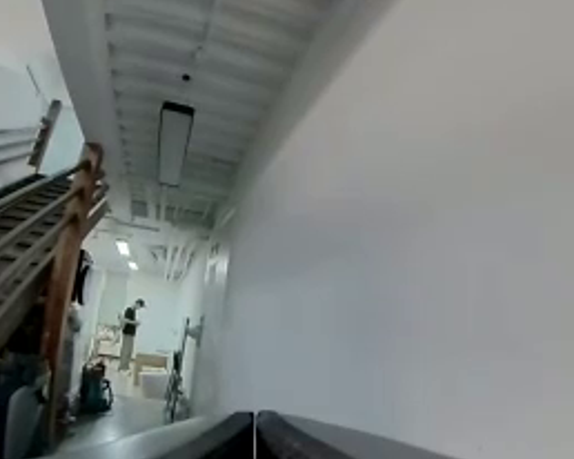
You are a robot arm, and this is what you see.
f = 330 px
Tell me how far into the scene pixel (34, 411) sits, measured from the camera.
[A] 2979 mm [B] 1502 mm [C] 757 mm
[B] 1502 mm

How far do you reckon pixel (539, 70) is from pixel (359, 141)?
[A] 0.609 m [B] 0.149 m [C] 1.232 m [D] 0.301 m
[A] 0.609 m

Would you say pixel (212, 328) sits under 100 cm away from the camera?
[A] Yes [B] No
[B] No

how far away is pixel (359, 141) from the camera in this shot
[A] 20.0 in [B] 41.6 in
[B] 41.6 in

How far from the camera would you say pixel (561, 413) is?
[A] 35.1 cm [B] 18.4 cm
[A] 35.1 cm

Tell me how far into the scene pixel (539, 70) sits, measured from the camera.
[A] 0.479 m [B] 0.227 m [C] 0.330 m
[A] 0.479 m

